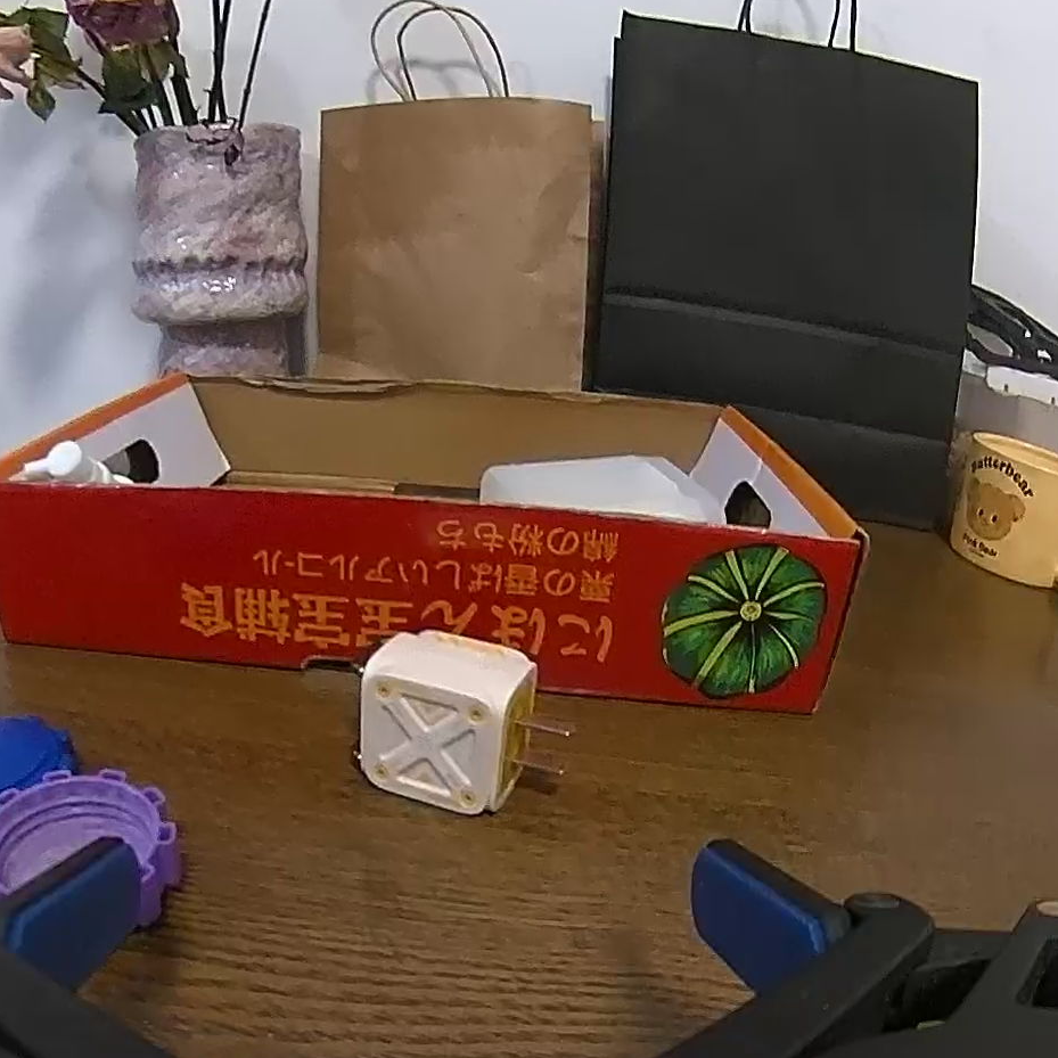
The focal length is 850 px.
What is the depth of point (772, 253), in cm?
46.4
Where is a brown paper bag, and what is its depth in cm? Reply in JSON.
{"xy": [450, 238], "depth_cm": 54.5}
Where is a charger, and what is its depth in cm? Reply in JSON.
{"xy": [447, 724], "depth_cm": 22.8}
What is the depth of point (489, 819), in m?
0.238
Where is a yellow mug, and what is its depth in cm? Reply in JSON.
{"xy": [1026, 524], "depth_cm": 41.7}
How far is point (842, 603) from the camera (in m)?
0.266
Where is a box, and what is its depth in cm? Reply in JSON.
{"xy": [417, 597], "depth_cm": 28.5}
